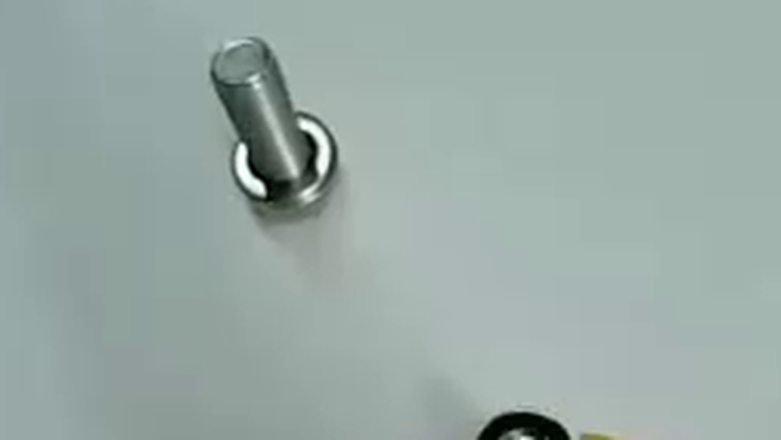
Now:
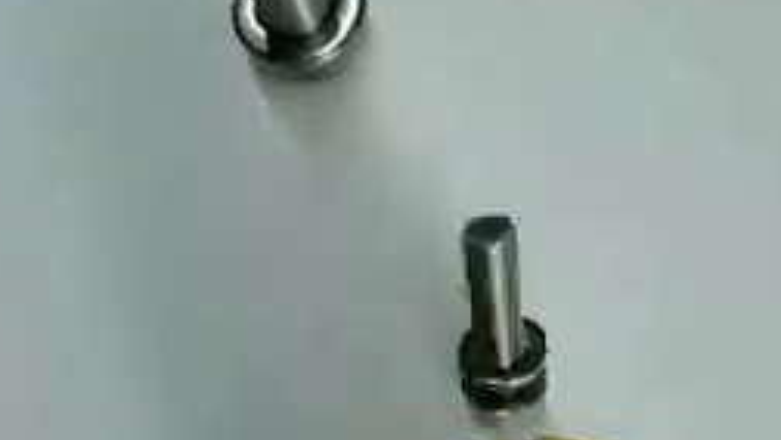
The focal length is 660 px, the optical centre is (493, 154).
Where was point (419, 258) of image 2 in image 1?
[414, 368]
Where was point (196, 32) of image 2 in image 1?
[193, 188]
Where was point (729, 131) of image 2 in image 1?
[651, 214]
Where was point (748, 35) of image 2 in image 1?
[655, 134]
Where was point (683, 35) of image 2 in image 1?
[600, 144]
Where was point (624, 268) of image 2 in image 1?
[581, 337]
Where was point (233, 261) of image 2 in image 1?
[252, 377]
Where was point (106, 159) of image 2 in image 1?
[130, 304]
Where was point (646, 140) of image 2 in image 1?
[582, 233]
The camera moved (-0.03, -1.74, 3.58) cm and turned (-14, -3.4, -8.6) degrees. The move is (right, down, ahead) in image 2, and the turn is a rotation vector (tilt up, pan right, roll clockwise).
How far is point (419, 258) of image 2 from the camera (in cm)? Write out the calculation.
In image 1: (414, 368)
Lens distortion: too large to triangulate
Estimated depth: about 16.3 cm
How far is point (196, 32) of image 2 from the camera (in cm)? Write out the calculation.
In image 1: (193, 188)
Lens distortion: too large to triangulate
Estimated depth: about 18.0 cm
